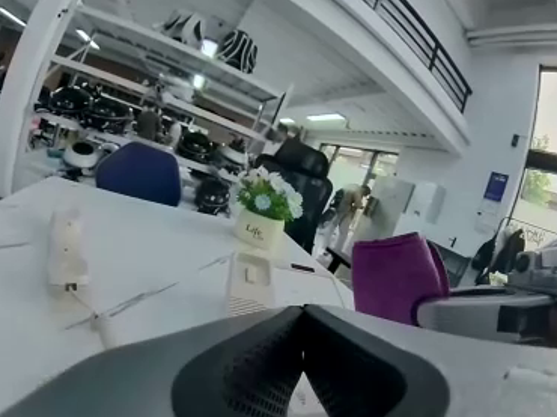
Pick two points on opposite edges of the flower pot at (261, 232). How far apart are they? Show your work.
True size ≈ 11.6 cm
Edges: (236, 222), (280, 238)
Size in pixels = sqrt((280 - 236)^2 + (238 - 222)^2) = 47 px
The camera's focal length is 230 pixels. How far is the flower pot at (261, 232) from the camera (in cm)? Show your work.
Distance from the camera = focal length * true size / size in pixels = 230 * 11.6 / 47 = 56.8 cm
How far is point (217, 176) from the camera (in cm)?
183.6
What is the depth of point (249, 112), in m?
6.218
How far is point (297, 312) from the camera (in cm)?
10.2
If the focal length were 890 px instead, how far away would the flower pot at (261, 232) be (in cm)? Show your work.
Distance from the camera = focal length * true size / size in pixels = 890 * 11.6 / 47 = 219.7 cm
